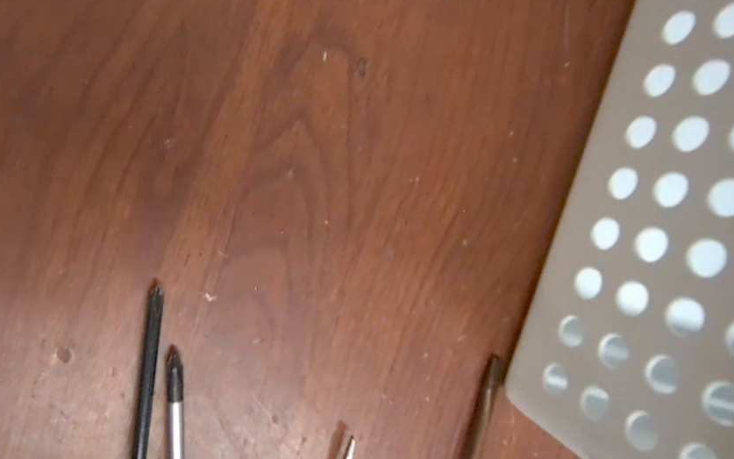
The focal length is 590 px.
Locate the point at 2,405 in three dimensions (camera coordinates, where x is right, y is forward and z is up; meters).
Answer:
(-0.103, 0.150, -0.047)

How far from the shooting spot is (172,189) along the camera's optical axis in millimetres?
162

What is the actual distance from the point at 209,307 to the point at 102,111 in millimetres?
62

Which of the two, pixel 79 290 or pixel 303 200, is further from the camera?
pixel 303 200

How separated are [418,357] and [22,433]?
127mm

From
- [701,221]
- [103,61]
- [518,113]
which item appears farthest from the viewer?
[518,113]

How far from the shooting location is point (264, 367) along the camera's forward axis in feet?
0.605

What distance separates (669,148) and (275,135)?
0.109m

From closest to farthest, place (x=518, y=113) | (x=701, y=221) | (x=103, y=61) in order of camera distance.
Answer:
(x=103, y=61) < (x=701, y=221) < (x=518, y=113)

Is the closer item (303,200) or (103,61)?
(103,61)

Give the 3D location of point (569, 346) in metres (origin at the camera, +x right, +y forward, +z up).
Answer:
(0.058, 0.199, -0.033)

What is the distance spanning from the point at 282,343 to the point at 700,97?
0.434ft

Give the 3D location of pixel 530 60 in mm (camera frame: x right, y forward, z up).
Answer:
(50, 207, 51)

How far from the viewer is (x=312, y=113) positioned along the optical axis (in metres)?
0.177

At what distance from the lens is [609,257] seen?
0.194m

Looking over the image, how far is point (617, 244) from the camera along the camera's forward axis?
0.635 ft

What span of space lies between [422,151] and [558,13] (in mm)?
62

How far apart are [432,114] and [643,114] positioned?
0.197 ft

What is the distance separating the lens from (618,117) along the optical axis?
205mm

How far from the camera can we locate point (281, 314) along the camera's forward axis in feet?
0.603

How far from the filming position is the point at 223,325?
17.6 centimetres

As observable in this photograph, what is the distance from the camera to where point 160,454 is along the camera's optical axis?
0.571ft

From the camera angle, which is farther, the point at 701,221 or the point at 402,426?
the point at 402,426
